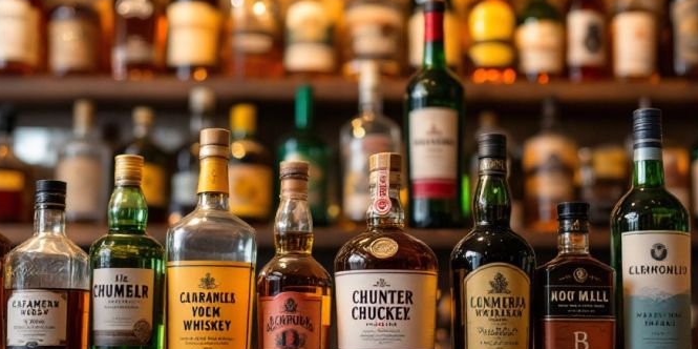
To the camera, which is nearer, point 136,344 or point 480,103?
point 136,344

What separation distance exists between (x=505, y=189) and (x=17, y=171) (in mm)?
1485

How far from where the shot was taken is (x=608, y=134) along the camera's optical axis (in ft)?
8.27

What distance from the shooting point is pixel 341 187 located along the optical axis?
2.38 meters

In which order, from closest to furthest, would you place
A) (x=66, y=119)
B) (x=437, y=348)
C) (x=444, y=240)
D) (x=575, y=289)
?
(x=575, y=289), (x=444, y=240), (x=437, y=348), (x=66, y=119)

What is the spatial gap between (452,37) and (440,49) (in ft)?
2.83

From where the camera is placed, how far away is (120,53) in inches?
92.9

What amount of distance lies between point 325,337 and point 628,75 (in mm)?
1350

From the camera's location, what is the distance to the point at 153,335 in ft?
3.75

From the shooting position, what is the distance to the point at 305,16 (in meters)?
2.35

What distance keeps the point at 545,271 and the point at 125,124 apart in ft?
5.27

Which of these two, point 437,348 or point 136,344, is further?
point 437,348

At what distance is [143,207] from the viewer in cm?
118

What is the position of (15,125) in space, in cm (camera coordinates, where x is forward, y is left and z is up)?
(254, 74, 11)

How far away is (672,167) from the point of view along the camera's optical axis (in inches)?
89.7

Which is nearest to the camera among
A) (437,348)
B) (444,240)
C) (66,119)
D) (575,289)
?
(575,289)

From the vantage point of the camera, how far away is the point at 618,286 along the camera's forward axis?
3.79 feet

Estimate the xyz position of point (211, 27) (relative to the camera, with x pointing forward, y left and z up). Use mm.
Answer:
(2345, 284, 303)

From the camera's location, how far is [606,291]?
112 centimetres

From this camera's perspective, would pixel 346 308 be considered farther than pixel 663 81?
No

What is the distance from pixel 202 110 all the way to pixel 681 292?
1.34 metres

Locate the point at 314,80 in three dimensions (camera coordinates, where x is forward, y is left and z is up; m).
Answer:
(2.29, 0.07, 0.19)

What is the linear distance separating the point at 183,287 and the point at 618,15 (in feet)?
4.85
